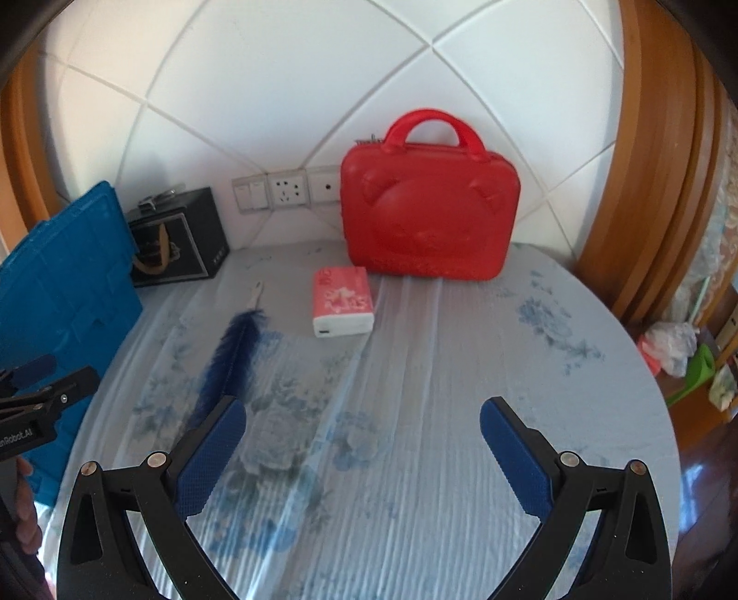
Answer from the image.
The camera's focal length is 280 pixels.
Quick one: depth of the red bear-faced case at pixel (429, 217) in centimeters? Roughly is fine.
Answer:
40 cm
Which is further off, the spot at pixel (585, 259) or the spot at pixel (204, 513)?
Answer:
the spot at pixel (585, 259)
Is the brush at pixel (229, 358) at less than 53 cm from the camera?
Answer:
yes
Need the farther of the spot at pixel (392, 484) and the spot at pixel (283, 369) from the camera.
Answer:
the spot at pixel (283, 369)
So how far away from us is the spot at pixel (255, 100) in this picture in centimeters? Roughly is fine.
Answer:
39 cm
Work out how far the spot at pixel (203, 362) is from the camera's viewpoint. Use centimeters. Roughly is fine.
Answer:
40 cm
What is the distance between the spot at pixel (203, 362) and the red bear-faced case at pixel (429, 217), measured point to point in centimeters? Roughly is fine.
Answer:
42 cm
